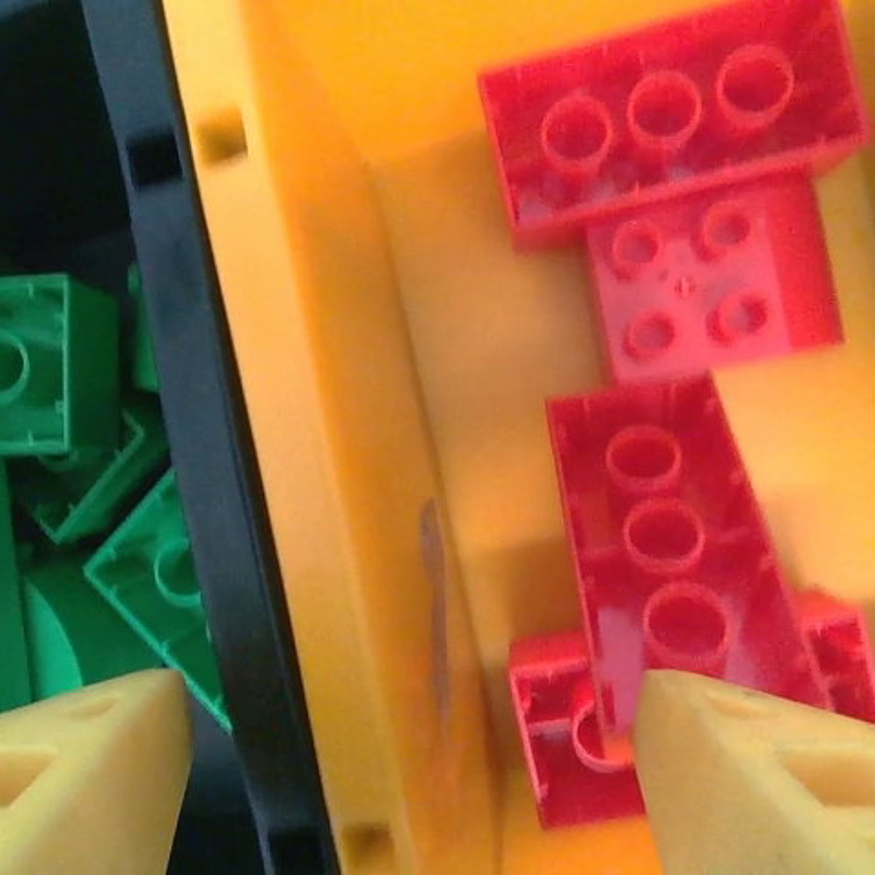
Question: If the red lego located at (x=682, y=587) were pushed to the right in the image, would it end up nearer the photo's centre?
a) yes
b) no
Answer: b

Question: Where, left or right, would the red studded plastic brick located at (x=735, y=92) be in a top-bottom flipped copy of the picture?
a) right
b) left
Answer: a

